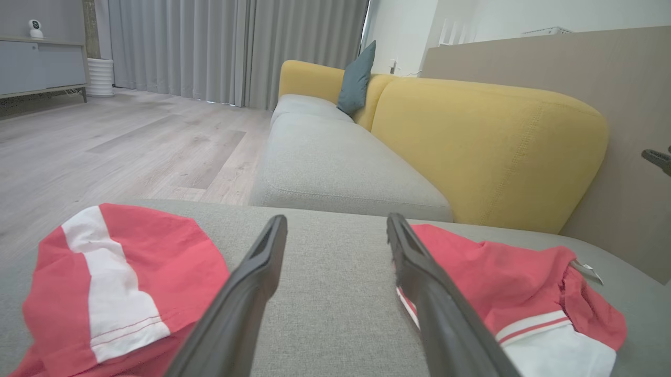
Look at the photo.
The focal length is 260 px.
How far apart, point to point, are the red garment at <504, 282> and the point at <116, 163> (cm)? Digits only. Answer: 167.3
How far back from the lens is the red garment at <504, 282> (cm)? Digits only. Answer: 27.4
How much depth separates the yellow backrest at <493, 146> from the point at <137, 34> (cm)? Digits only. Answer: 223.1
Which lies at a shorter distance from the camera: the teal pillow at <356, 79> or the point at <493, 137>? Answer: point at <493, 137>
